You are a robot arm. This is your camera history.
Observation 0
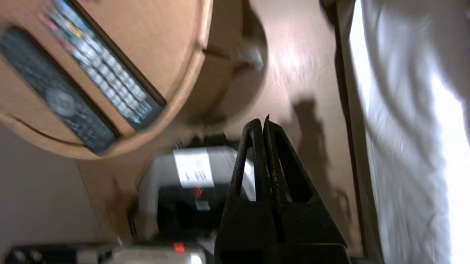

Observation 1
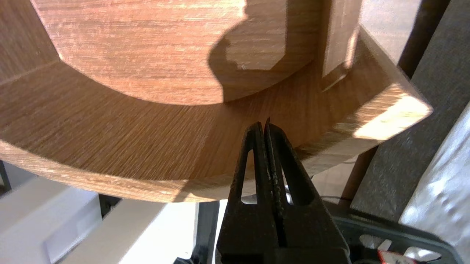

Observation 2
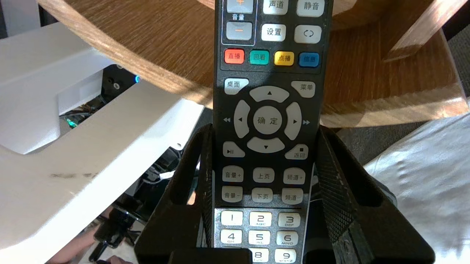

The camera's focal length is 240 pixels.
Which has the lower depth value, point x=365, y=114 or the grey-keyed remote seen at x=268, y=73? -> the grey-keyed remote seen at x=268, y=73
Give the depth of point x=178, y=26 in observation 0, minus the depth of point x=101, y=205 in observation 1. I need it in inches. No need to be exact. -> -3 in
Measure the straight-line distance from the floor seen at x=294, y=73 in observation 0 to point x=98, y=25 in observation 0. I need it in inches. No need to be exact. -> 24 in
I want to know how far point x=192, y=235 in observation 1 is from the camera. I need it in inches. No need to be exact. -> 13 in
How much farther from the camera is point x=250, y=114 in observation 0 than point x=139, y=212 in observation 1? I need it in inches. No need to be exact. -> 23 in
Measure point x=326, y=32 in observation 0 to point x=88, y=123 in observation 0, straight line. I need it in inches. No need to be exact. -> 28 in
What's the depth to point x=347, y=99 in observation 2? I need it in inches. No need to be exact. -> 6 in
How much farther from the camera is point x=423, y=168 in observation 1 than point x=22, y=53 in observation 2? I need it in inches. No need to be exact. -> 8 in
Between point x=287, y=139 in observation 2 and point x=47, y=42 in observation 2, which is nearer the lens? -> point x=287, y=139 in observation 2
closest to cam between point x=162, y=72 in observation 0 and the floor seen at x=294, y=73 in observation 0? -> point x=162, y=72 in observation 0
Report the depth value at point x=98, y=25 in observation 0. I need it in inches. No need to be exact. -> 12 in
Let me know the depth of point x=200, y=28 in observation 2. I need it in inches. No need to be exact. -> 8 in
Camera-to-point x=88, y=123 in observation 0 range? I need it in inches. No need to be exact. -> 12 in
